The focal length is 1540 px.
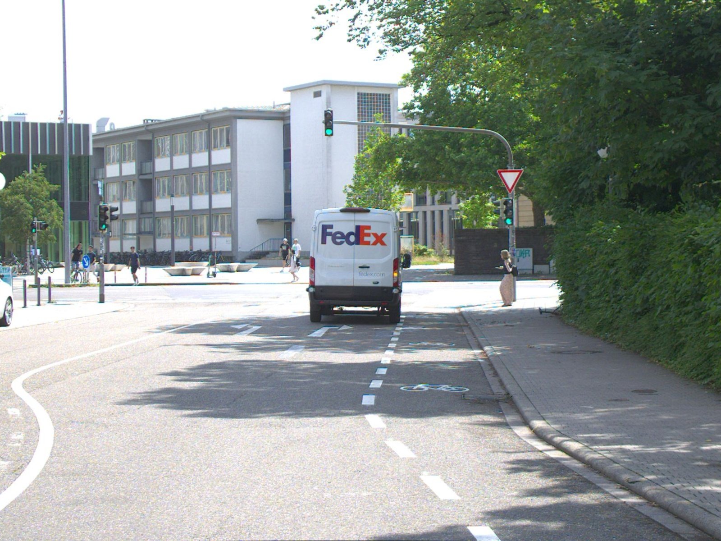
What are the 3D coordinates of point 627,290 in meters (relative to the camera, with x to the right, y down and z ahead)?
(4.40, 0.32, 25.50)

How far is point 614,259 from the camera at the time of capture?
25.7 metres

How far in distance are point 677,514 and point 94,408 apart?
7484mm

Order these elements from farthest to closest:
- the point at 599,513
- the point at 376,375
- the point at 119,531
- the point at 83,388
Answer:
1. the point at 376,375
2. the point at 83,388
3. the point at 599,513
4. the point at 119,531

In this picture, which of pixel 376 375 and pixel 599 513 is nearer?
pixel 599 513

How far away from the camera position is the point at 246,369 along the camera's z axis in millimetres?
20309

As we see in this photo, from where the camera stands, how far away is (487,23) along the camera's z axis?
110 ft

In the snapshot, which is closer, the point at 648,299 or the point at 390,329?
the point at 648,299

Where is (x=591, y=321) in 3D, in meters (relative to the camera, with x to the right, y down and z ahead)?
(4.69, 1.02, 31.42)

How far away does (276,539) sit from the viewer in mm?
8202

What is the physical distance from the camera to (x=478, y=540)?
8.17 meters

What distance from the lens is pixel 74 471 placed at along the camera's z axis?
35.3 ft

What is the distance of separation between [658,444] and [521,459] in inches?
44.1

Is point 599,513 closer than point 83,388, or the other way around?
point 599,513

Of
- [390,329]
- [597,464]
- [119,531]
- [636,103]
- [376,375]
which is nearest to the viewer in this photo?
[119,531]

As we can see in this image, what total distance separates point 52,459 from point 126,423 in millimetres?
2454

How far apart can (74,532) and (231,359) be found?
13.8m

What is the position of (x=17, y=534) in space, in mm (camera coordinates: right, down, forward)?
(-1848, 1411, 8287)

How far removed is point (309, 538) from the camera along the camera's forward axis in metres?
8.25

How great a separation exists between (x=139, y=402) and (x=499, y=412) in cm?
368

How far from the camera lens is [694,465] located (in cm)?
1082

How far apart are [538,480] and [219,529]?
2.85m

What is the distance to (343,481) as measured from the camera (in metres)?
10.4
